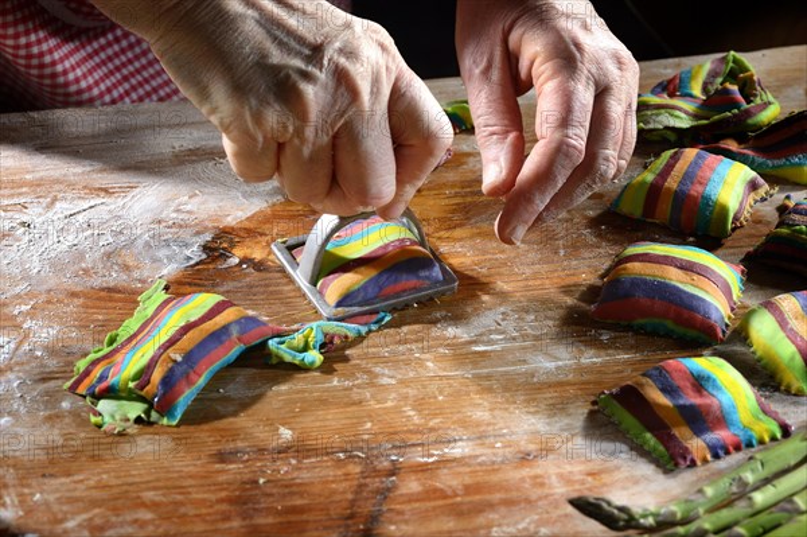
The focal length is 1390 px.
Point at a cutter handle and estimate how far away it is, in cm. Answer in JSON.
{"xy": [334, 228], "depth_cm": 52.4}
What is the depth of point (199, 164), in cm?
61.0
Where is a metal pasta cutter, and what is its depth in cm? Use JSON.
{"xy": [315, 260], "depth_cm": 53.5}
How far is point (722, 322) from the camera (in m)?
0.514
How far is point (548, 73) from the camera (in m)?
0.538
